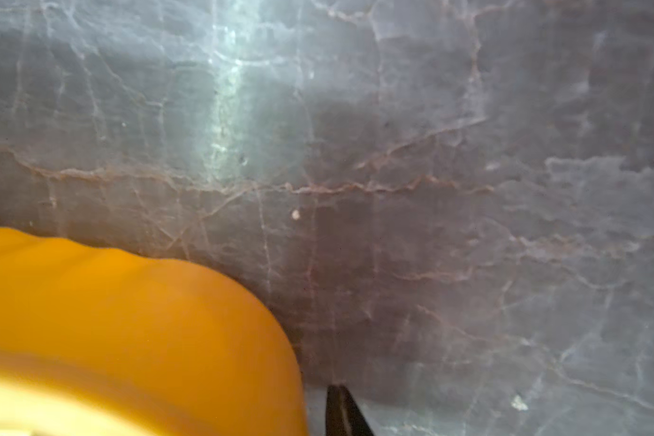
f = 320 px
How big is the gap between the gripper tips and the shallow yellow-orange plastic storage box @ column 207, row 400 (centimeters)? Around 4.0 centimeters, I'd say.
